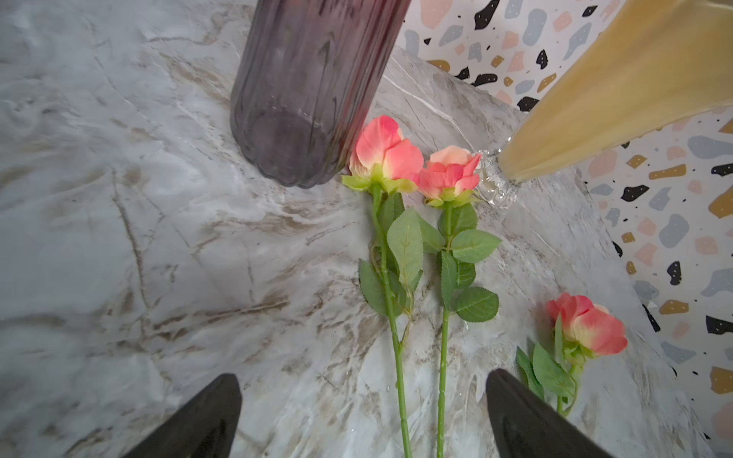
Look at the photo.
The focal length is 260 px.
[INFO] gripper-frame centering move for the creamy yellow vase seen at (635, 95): right: 24.0 cm; up: 9.1 cm
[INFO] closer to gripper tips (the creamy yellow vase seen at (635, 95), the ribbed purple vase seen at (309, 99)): ribbed purple vase
